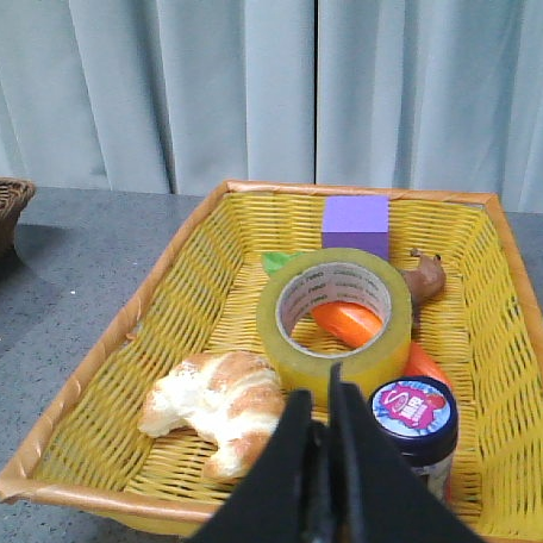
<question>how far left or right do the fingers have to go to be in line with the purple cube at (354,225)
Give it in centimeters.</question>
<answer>Right: 3.0 centimeters</answer>
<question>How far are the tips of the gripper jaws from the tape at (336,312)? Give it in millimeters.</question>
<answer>352 millimeters</answer>
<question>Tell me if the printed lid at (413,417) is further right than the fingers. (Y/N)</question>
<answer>Y</answer>
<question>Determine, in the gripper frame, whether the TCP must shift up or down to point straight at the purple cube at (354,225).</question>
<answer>Down</answer>
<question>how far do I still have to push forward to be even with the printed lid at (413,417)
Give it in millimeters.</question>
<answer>156 millimeters</answer>
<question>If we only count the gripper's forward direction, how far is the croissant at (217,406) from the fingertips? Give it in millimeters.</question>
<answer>214 millimeters</answer>
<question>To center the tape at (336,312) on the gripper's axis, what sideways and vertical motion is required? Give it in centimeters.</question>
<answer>Right: 1.2 centimeters, then down: 12.4 centimeters</answer>
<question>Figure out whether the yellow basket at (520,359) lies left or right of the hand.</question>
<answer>Right</answer>
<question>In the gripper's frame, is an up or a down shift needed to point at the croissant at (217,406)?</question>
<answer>Down</answer>
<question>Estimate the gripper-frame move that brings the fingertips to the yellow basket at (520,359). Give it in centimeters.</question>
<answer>Right: 13.3 centimeters, then down: 12.1 centimeters, then forward: 25.1 centimeters</answer>
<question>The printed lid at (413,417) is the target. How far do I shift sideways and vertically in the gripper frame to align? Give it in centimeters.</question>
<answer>Right: 4.6 centimeters, then down: 10.3 centimeters</answer>
